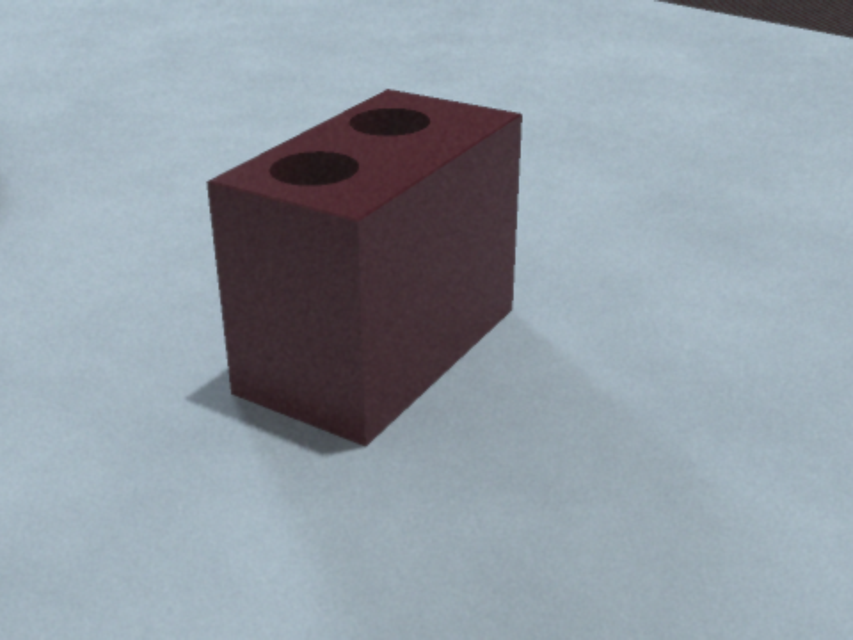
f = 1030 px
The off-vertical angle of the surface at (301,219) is 0 deg.
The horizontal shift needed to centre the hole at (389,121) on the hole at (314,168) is 37 millimeters.
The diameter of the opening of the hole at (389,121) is 22 millimeters.
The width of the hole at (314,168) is 22 millimeters.
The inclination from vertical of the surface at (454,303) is 0 deg.
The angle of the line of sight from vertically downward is 59 deg.
